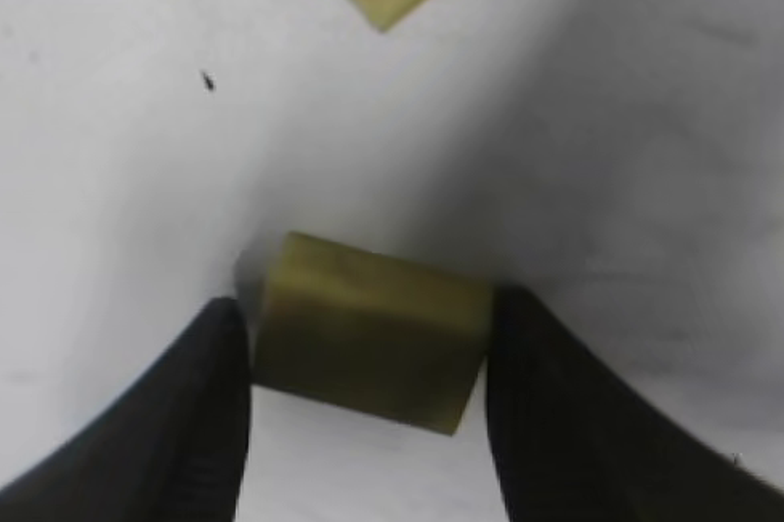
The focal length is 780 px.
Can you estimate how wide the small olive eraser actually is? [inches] roughly 1.3 inches
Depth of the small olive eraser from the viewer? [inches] roughly 4.4 inches
